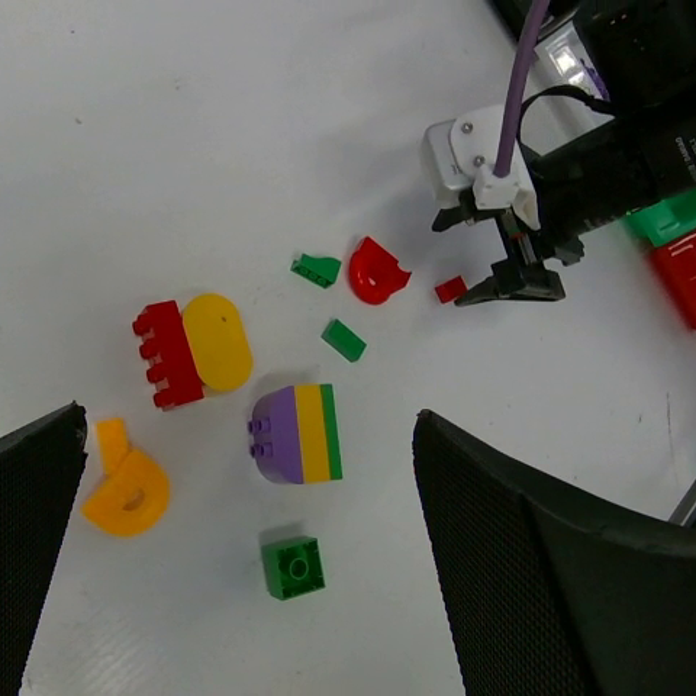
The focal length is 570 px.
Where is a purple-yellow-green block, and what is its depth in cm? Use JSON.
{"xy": [292, 427], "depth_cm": 36.5}
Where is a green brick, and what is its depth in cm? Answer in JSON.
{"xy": [340, 337], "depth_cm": 42.2}
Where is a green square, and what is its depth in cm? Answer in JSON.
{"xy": [292, 561], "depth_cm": 35.6}
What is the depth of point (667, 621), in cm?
5.4
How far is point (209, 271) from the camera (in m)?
0.398
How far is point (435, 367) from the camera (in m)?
0.463
